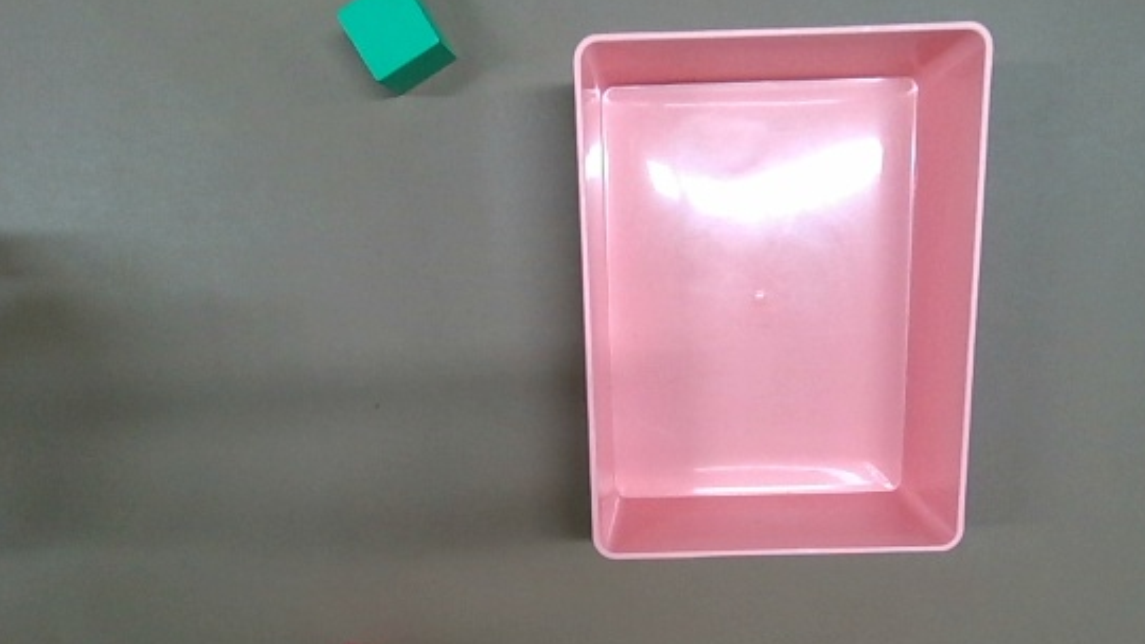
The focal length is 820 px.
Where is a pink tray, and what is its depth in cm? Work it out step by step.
Location: (963, 301)
Opposite edges: (782, 31), (795, 554)
Size in the image = √((795 - 782)² + (554 - 31)²) = 523 px
Physical size ≈ 32.4 cm
Depth = focal length × physical size / size in the image = 820 × 32.4 / 523 = 50.8 cm
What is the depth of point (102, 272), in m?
0.60
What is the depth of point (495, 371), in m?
0.61
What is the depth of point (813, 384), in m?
0.61
